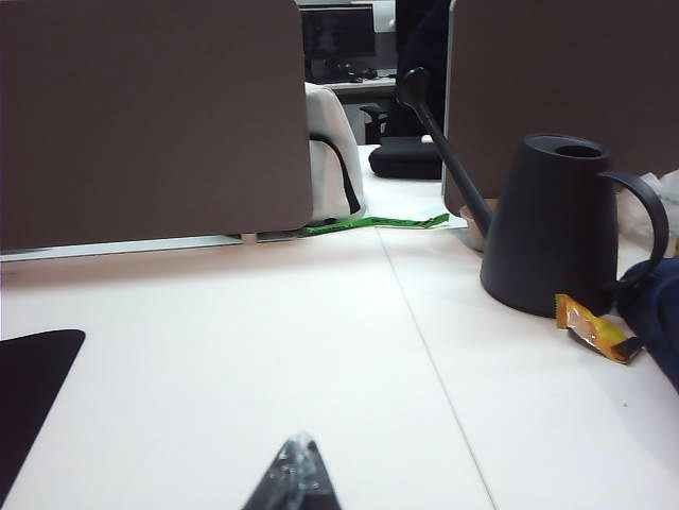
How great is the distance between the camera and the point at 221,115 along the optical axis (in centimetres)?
65.5

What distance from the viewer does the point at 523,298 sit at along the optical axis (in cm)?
51.9

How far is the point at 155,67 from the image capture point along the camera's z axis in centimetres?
62.4

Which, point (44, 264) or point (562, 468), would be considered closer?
point (562, 468)

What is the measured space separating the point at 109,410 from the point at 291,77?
0.452 meters

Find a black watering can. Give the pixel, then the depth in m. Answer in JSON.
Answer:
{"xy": [552, 228], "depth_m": 0.486}

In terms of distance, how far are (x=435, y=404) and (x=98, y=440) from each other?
26.7 centimetres

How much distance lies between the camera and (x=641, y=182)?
0.450m

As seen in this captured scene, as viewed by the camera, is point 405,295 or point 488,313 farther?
point 405,295

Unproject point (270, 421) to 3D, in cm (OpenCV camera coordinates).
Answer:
(-6.1, 13.4, 38.8)

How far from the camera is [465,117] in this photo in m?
0.683

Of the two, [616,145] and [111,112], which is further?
[616,145]

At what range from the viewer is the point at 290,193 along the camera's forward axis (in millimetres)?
709

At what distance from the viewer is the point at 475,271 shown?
2.038 ft

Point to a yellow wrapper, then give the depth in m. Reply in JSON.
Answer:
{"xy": [594, 328], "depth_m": 0.458}

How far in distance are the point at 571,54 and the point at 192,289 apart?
1.919 feet

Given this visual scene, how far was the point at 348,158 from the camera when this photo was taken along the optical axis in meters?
0.780

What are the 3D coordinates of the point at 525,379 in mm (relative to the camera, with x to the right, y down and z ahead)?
(156, 109, 420)

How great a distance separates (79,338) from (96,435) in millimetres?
161
